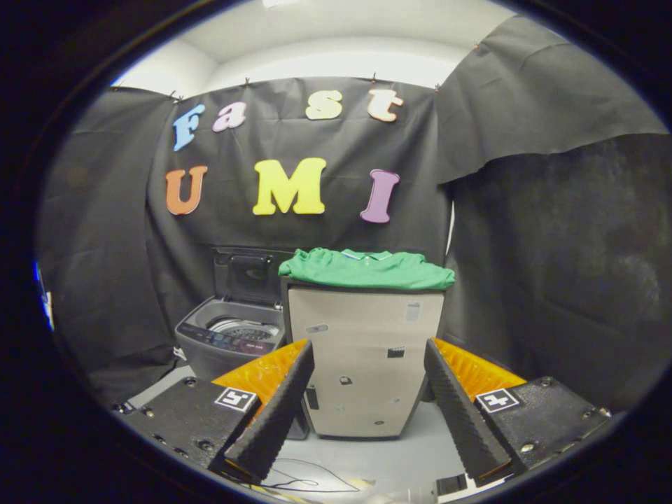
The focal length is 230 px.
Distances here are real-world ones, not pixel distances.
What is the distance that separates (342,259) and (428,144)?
2.854 ft

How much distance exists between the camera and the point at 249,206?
1068 mm

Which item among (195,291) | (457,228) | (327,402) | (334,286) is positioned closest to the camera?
(334,286)

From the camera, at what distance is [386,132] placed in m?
0.99

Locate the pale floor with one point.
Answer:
(402, 447)

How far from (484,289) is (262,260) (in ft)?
2.81

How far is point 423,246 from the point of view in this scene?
1.04 meters

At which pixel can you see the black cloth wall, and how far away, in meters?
(550, 245), 0.391 meters

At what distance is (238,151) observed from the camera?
40.16 inches

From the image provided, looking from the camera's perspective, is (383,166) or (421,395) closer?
(421,395)

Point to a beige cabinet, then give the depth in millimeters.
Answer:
(364, 357), 522 millimeters

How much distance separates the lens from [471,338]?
808 mm

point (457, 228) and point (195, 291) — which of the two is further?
point (195, 291)

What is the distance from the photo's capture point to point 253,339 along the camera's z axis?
1.984 feet

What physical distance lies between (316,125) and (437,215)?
818mm

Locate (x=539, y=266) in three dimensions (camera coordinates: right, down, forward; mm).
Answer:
(565, 45, 439)

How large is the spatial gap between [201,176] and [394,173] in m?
1.07

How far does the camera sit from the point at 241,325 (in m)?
0.77

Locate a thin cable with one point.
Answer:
[330,490]

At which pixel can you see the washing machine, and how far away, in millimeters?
(227,340), 571 millimeters

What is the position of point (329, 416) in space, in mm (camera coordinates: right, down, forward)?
(-61, 678, 598)

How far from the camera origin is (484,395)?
0.06 meters
